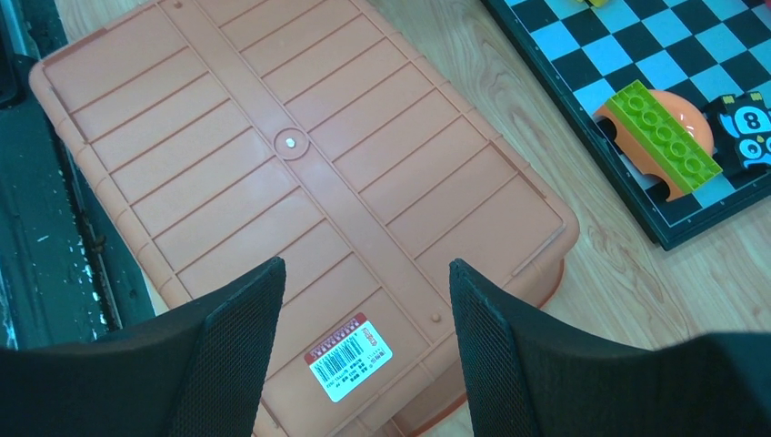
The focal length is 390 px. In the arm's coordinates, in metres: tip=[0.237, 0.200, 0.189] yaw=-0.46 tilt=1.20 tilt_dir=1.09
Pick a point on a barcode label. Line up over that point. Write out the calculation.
Barcode label: pixel (353, 358)
Where the gripper would land: (364, 293)
Offset right in the picture ≈ -0.005 m
Offset up in the picture ≈ -0.034 m
Picture right, in the arm's axes = (cos(yaw), sin(yaw)) = (cos(-0.46), sin(-0.46)) = (0.896, -0.444)
Picture up, in the arm's axes = (-sin(yaw), cos(yaw)) = (0.444, 0.896)
Move = offset right · picture right + offset up · picture up = -0.005 · (0.896, -0.444) + (-0.034) · (0.444, 0.896) = (-0.020, -0.028) m
Target = tip + move = (0.237, 0.200) + (-0.020, -0.028) = (0.217, 0.172) m
Length of the move = √((-0.020)² + (-0.028)²) = 0.034 m
Already lined up (within 0.02 m)? 0.034 ≥ 0.02, so no
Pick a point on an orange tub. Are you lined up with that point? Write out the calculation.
Orange tub: pixel (301, 174)
Where the gripper would land: (364, 293)
Offset right in the picture ≈ -0.040 m
Offset up in the picture ≈ 0.070 m
Picture right, in the arm's axes = (cos(yaw), sin(yaw)) = (cos(-0.46), sin(-0.46)) = (0.896, -0.444)
Picture up, in the arm's axes = (-sin(yaw), cos(yaw)) = (0.444, 0.896)
Move = offset right · picture right + offset up · picture up = -0.040 · (0.896, -0.444) + 0.070 · (0.444, 0.896) = (-0.005, 0.080) m
Target = tip + move = (0.237, 0.200) + (-0.005, 0.080) = (0.232, 0.280) m
Length of the move = √((-0.005)² + 0.080²) = 0.080 m
Lined up (within 0.02 m)? 0.080 ≥ 0.02, so no
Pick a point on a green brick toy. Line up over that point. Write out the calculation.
Green brick toy: pixel (664, 137)
Where the gripper would land: (364, 293)
Offset right in the picture ≈ 0.239 m
Offset up in the picture ≈ 0.134 m
Picture right, in the arm's axes = (cos(yaw), sin(yaw)) = (cos(-0.46), sin(-0.46)) = (0.896, -0.444)
Picture up, in the arm's axes = (-sin(yaw), cos(yaw)) = (0.444, 0.896)
Move = offset right · picture right + offset up · picture up = 0.239 · (0.896, -0.444) + 0.134 · (0.444, 0.896) = (0.274, 0.014) m
Target = tip + move = (0.237, 0.200) + (0.274, 0.014) = (0.511, 0.214) m
Length of the move = √(0.274² + 0.014²) = 0.274 m
Already lined up (within 0.02 m)? 0.274 ≥ 0.02, so no
